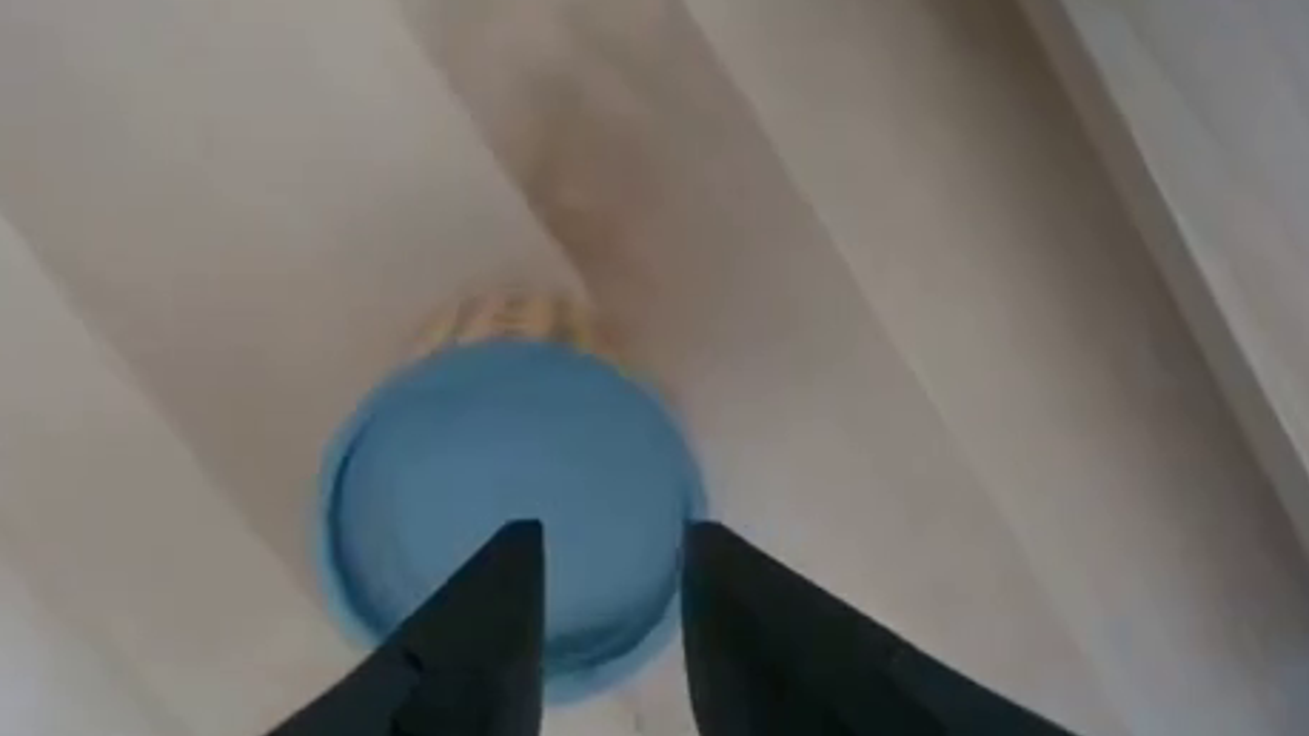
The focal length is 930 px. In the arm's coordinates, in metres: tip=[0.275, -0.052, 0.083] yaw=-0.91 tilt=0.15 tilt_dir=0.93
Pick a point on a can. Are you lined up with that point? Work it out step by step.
Can: pixel (511, 429)
Going straight down, the gripper lands at: (612, 446)
Gap right in the image ≈ -0.017 m
Gap up in the image ≈ 0.003 m
Image right, in the arm's axes = (cos(yaw), sin(yaw)) = (cos(-0.91), sin(-0.91)) = (0.614, -0.790)
Image up, in the arm's axes = (-sin(yaw), cos(yaw)) = (0.790, 0.614)
Move = gap right * image right + gap up * image up = -0.017 * (0.614, -0.790) + 0.003 * (0.790, 0.614) = (-0.008, 0.015) m
Goal = tip + move = (0.275, -0.052) + (-0.008, 0.015) = (0.267, -0.037) m
Length of the move = sqrt((-0.008)^2 + 0.015^2) = 0.017 m
Lined up (within 0.02 m)? 0.017 < 0.02, so yes
